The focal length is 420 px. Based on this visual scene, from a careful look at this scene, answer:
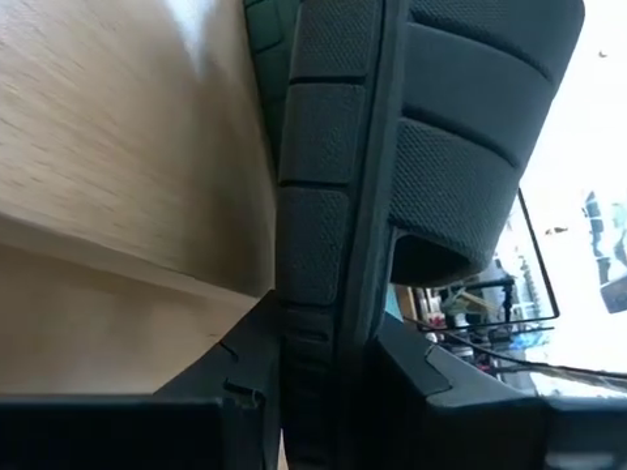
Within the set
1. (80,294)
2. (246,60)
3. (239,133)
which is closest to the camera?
(80,294)

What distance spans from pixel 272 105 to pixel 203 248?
0.099 m

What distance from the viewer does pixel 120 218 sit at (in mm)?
91

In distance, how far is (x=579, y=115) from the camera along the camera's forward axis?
4304mm

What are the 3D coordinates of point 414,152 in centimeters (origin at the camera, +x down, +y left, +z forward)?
(-1.4, -1.7, 7.4)

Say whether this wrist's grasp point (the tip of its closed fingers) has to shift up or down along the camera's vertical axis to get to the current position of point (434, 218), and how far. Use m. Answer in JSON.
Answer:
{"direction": "up", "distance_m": 0.023}

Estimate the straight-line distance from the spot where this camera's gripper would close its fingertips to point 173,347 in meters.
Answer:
0.093

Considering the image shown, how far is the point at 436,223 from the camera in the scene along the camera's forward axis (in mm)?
77

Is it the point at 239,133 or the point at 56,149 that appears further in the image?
the point at 239,133

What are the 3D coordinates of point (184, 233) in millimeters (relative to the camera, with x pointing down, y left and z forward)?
(-1, 36, 115)

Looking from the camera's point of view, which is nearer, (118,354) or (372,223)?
(372,223)

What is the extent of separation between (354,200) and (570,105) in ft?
16.882

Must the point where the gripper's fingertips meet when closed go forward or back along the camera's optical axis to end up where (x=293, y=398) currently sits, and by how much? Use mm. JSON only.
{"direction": "back", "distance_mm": 30}

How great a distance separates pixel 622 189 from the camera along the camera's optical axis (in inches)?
157.16

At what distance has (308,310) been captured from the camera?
0.253ft

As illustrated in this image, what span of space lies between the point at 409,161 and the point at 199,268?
0.070m

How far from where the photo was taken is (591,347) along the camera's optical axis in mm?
4086

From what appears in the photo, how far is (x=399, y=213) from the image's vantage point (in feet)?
0.247

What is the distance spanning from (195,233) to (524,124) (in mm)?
85

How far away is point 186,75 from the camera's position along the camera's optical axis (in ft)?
0.440

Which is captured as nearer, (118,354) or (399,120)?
(399,120)

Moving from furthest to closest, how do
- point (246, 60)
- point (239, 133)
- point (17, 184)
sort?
point (246, 60), point (239, 133), point (17, 184)

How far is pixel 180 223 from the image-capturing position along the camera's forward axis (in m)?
0.114

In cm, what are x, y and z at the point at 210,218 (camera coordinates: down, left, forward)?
(-0.5, 3.2, 13.1)

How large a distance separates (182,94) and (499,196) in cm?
9.6

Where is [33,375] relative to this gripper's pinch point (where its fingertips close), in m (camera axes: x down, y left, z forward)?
(0.020, 0.080, 0.002)

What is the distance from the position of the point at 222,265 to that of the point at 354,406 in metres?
0.068
